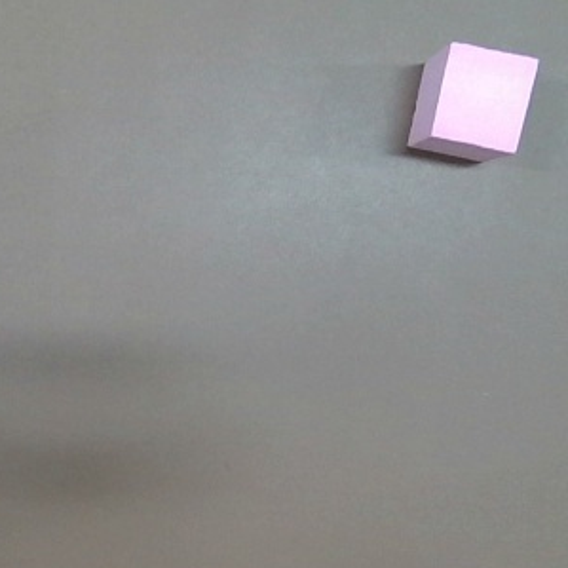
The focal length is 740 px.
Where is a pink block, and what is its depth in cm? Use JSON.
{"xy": [473, 94], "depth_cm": 48.3}
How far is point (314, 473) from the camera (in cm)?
58.6
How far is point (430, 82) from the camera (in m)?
0.510
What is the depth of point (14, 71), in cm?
54.6
